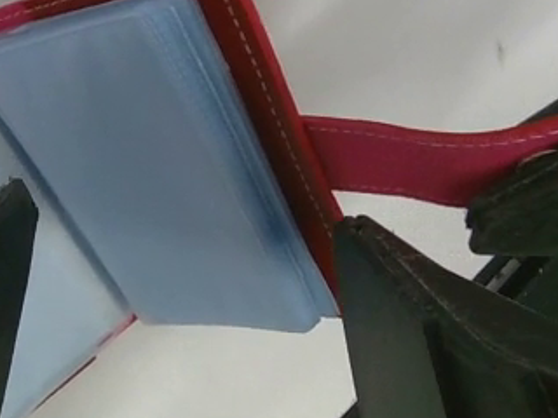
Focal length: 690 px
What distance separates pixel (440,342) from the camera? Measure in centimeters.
9.6 centimetres or so.
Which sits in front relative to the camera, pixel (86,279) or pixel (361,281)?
The closer one is pixel (361,281).
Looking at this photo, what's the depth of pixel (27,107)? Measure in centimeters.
Its depth is about 15.4 centimetres.
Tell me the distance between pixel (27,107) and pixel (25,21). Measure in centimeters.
Somewhere around 2.2 centimetres.
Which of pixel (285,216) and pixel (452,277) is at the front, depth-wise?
It looks like pixel (452,277) is nearer.
